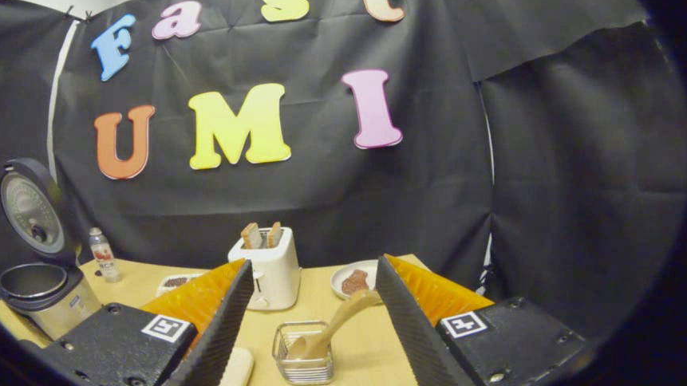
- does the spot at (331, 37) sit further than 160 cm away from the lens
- no
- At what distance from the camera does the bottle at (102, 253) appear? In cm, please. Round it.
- Close to 47 cm.
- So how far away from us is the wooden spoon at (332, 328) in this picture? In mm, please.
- Approximately 297 mm.
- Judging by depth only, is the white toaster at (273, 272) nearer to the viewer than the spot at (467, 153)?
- yes
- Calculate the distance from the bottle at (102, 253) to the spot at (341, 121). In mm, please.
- It's about 912 mm.
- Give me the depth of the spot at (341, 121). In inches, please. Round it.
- Estimated at 33 in.
